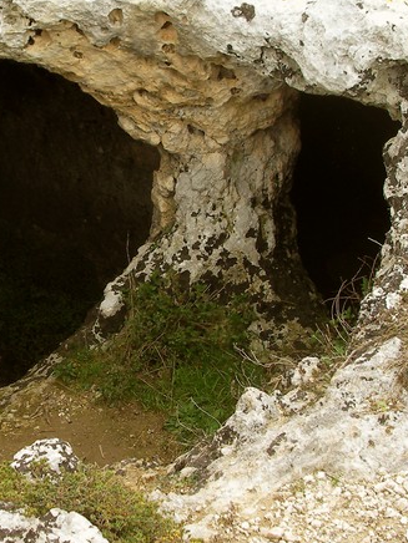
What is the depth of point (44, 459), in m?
4.195
